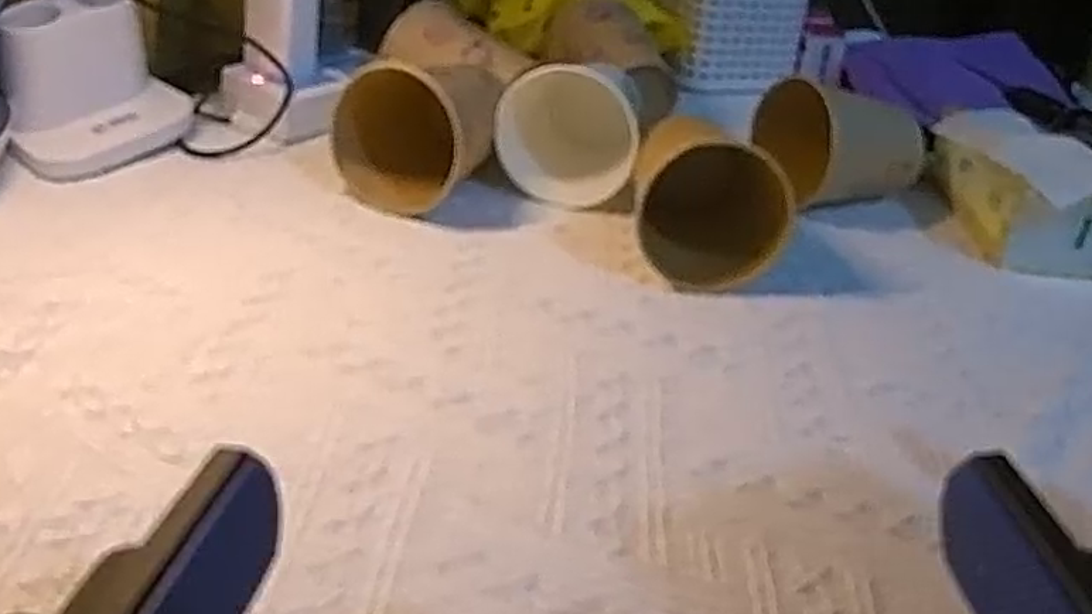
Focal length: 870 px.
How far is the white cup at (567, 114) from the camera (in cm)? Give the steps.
True span ≈ 7.3 cm
Endpoints: (567, 64), (567, 208)
Span in the image = 208 − 64 = 144 px
Depth = focal length × true span / span in the image = 870 × 7.3 / 144 = 44.1 cm
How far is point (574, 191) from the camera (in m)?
0.442
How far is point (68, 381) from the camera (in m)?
0.260
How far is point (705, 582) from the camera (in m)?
0.238
